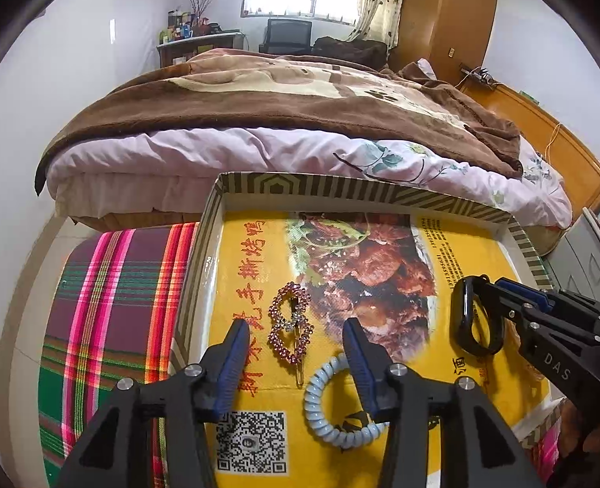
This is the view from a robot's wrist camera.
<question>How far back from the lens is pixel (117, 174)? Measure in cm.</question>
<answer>35.6</answer>
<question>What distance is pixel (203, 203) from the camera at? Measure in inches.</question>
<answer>17.3</answer>
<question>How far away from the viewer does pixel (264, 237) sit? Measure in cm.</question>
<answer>17.9</answer>
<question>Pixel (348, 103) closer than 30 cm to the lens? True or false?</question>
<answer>false</answer>
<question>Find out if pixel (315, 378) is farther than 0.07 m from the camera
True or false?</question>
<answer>true</answer>
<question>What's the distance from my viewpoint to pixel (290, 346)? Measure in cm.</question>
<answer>12.7</answer>
